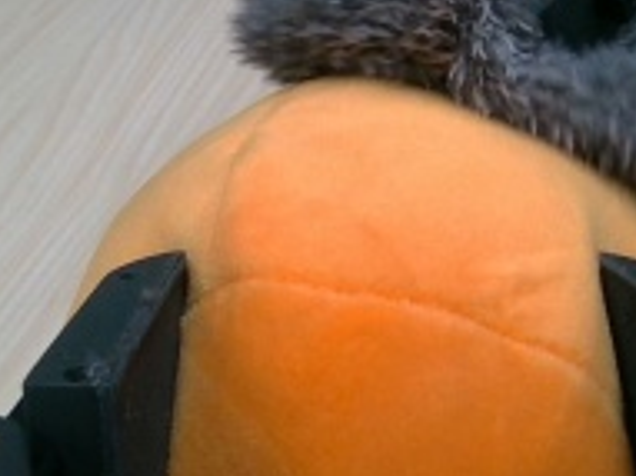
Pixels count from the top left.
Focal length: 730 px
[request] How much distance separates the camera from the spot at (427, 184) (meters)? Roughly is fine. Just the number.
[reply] 0.09
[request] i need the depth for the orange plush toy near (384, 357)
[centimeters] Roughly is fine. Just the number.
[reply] 8
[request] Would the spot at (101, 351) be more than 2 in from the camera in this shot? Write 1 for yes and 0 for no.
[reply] 1
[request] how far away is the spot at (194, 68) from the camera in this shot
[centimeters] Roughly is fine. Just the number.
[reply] 34
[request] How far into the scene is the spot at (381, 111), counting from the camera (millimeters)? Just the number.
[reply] 97
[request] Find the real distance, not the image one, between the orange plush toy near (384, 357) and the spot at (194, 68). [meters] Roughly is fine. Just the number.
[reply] 0.29
